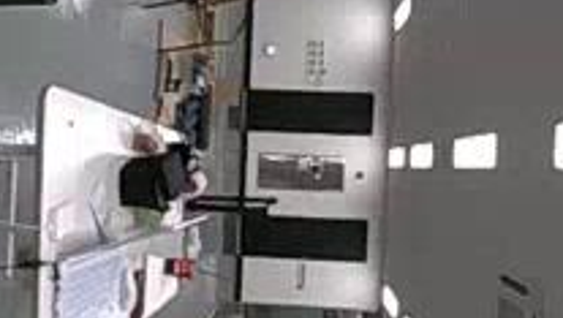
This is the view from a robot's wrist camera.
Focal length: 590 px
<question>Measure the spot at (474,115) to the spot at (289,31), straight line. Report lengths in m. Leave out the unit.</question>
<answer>5.37</answer>
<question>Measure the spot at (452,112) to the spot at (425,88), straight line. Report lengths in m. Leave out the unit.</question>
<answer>1.40</answer>
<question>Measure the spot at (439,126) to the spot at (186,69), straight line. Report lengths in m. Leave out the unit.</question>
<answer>3.10</answer>
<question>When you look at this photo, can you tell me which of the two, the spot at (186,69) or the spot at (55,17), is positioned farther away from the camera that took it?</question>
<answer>spot at (186,69)</answer>
